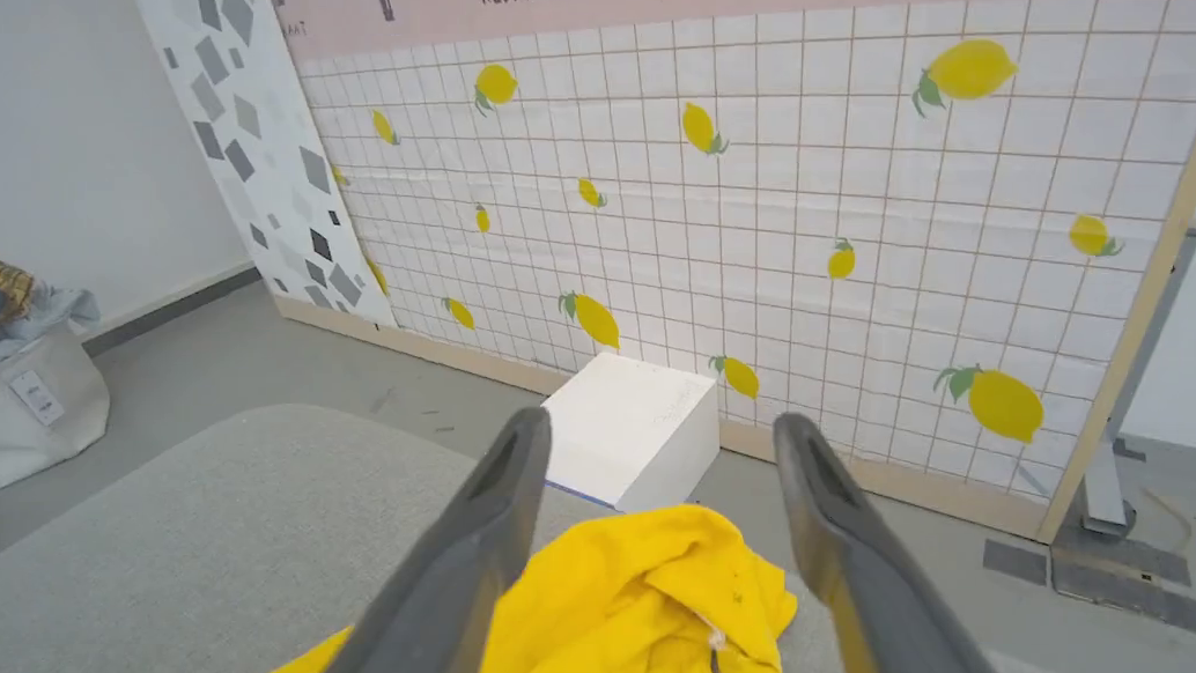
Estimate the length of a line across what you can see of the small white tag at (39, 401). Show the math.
True span ~ 10.9 cm
Edge pixels: (19, 375), (55, 420)
Apparent span = sqrt((55 - 19)**2 + (420 - 375)**2) = 58 px
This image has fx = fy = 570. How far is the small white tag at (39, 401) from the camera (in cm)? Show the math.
Distance from the camera = focal length * true span / apparent span = 570 * 10.9 / 58 = 107.1 cm
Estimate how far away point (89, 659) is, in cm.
31.0
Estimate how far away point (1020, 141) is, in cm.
52.2
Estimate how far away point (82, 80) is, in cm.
137.2
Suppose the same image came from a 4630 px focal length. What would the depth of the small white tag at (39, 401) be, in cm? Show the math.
Distance from the camera = focal length * true span / apparent span = 4630 * 10.9 / 58 = 870.1 cm
